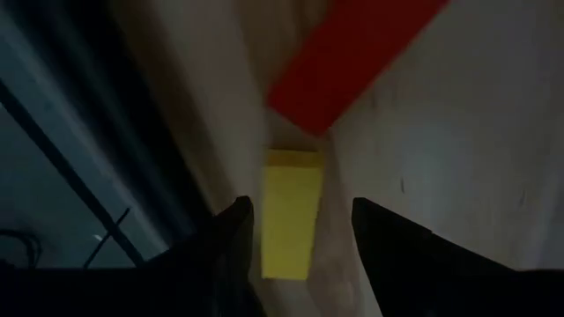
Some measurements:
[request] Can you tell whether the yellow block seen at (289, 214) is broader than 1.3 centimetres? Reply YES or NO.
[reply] YES
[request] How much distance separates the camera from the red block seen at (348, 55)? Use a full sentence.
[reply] Relative to the camera, the red block seen at (348, 55) sits at a depth of 8.6 centimetres.
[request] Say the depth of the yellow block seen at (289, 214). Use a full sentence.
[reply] From the viewpoint of this photo, the yellow block seen at (289, 214) is 12.4 centimetres away.
